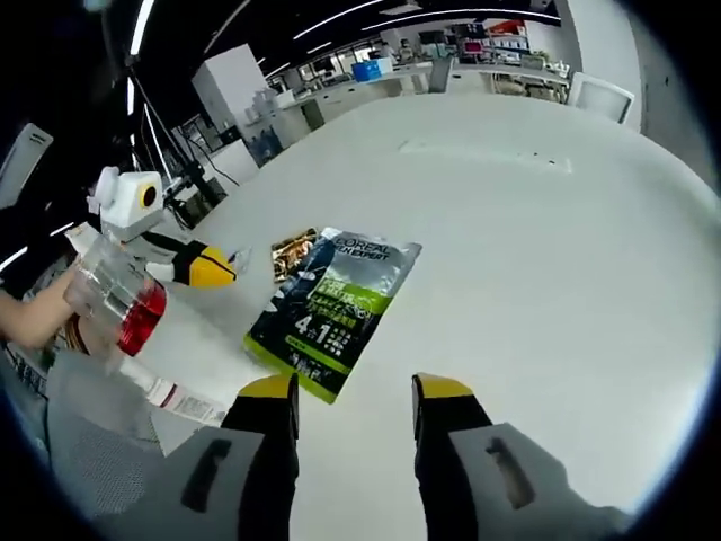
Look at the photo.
Prompt: What's the camera depth reading for the green-and-black sachet at (x=327, y=310)?
(A) 13cm
(B) 20cm
Response: (B) 20cm

Prompt: Need depth of the surface at (x=297, y=116) from the camera.
(A) 138cm
(B) 295cm
(C) 631cm
(D) 1347cm
Response: (B) 295cm

Prompt: How far is the tube at (x=180, y=396) from me, looking through this camera?
(A) 21cm
(B) 5cm
(C) 46cm
(D) 10cm
Response: (D) 10cm

Prompt: Tell me the distance from the camera to the surface at (x=464, y=296).
(A) 24cm
(B) 17cm
Response: (B) 17cm

Prompt: Is the surface at (x=259, y=100) less than 200cm out from the lens?
(A) No
(B) Yes
Response: (A) No

Prompt: Give me the direct distance from the green-and-black sachet at (x=327, y=310) to the tube at (x=180, y=396).
(A) 20cm
(B) 13cm
Response: (B) 13cm

